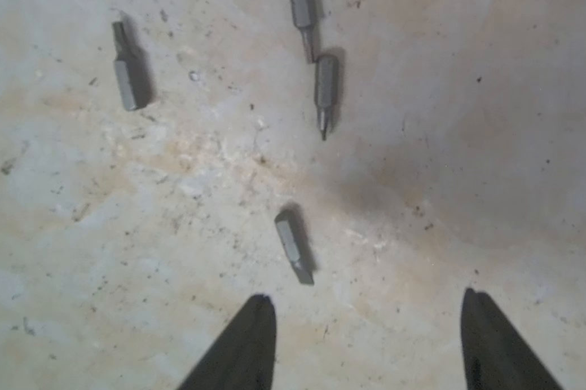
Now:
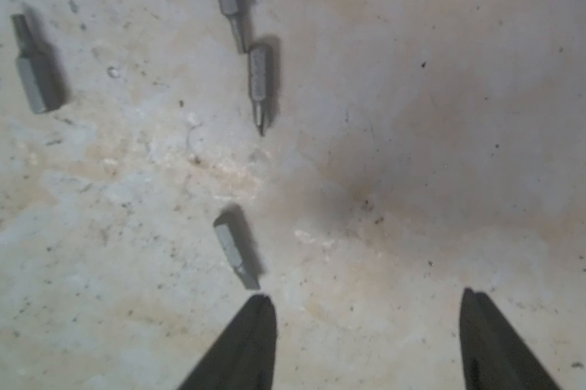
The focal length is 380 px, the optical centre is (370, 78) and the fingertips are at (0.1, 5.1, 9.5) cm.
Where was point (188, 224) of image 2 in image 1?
[251, 218]
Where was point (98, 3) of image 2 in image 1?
[185, 13]
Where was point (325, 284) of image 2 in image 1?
[374, 285]
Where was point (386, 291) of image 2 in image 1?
[431, 295]
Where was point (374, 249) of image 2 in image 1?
[423, 254]
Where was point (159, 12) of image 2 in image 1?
[238, 23]
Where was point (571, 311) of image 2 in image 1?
out of view
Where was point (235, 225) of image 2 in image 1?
[294, 223]
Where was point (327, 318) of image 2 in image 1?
[374, 317]
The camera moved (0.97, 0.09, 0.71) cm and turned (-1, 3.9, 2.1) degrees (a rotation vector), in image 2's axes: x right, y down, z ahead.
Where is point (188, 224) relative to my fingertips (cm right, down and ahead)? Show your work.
Match in image 1: (251, 218)
Lens distortion: small
With the camera's turn undone = (251, 218) rotated by (1, -3.9, -2.1) degrees = (228, 219)
Disparity in x = 228 - 188 = 40 px
Pixels from centre = 228 - 370 = -142 px
Depth = (focal length * move right - pixels from centre * move ahead) / disparity = (380 * 0.97 - (-142) * 0.71) / 40 = (368.6 - (-100.82)) / 40 = 469.42 / 40 = 11.7 cm
Right of the camera ≈ -5.6 cm
Down from the camera ≈ 4.2 cm
From the fingertips = (right, down, depth) - fingertips = (-5.6, 4.2, 11.7) - (0.1, 5.1, 9.5) = (-5.7, -0.9, 2.2) cm
If I closed now, would that point be between the fingertips? no
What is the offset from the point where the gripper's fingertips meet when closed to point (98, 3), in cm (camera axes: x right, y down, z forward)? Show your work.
Match in image 1: (185, 13)
Lens distortion: small
With the camera's turn undone = (185, 13) rotated by (1, -3.9, -2.1) degrees = (149, 11)
Disparity in x = 149 - 98 = 51 px
Pixels from centre = 149 - 370 = -221 px
Depth = (focal length * move right - pixels from centre * move ahead) / disparity = (380 * 0.97 - (-221) * 0.71) / 51 = (368.6 - (-156.91)) / 51 = 525.51 / 51 = 10.3 cm
Right of the camera = (x - centre x) * depth / focal length = (98 - 370) * 10.3 / 380 = -7.4 cm
Down from the camera = (y - centre y) * depth / focal length = (3 - 78) * 10.3 / 380 = -2.0 cm
From the fingertips = (right, down, depth) - fingertips = (-7.4, -2.0, 10.3) - (0.1, 5.1, 9.5) = (-7.5, -7.1, 0.8) cm
If I closed now, would that point be between the fingertips? no
